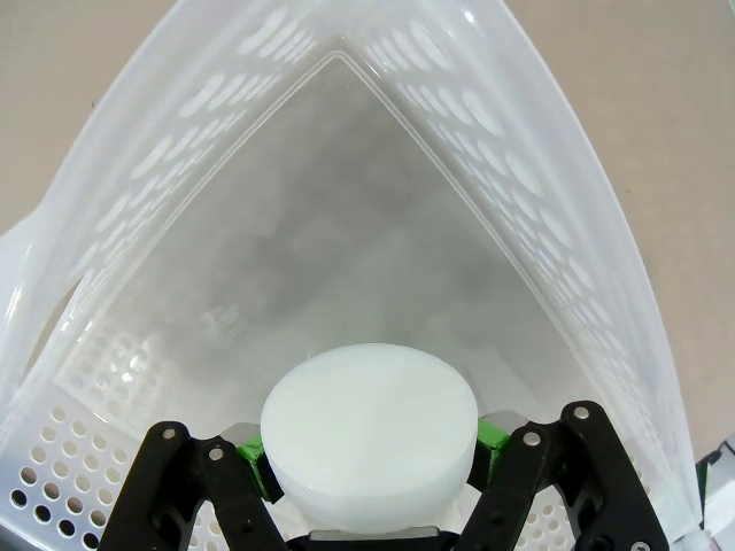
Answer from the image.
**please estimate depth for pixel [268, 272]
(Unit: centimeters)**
Roughly 13.7 centimeters from the viewpoint.

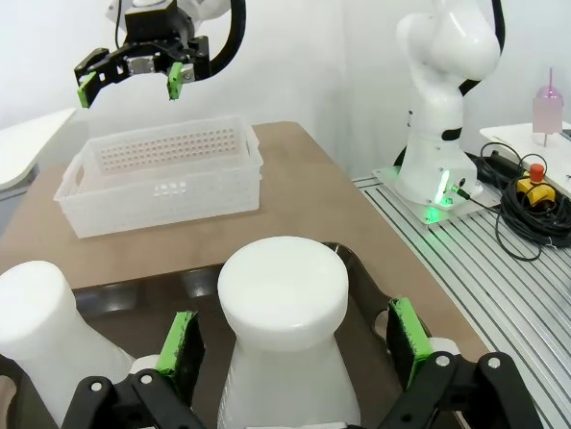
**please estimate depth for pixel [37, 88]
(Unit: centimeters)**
Roughly 98.7 centimeters from the viewpoint.

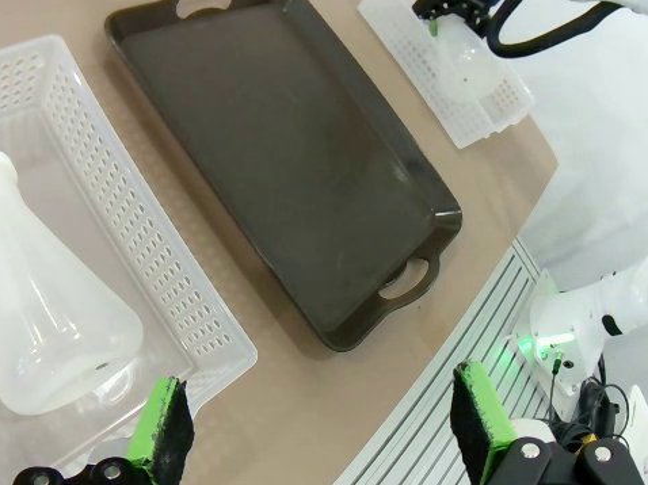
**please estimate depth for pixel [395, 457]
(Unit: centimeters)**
Roughly 60.5 centimeters from the viewpoint.

